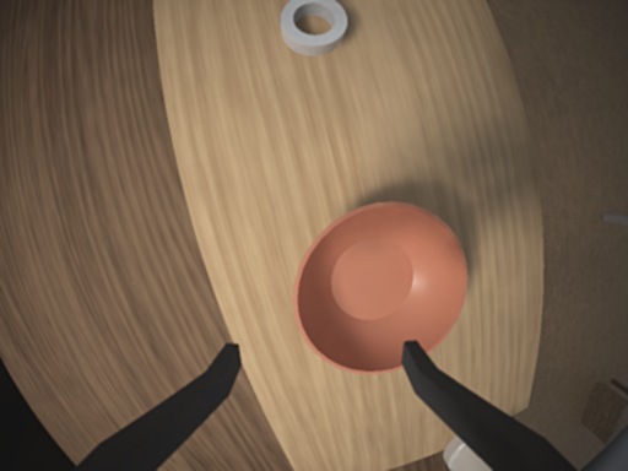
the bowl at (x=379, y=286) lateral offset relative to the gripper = right: 4.8 centimeters
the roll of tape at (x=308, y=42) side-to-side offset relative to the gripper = left: 0.9 centimeters
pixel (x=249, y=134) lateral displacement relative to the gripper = left: 5.4 centimeters
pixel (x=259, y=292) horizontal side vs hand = left
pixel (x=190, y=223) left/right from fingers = left: 10.2 centimeters
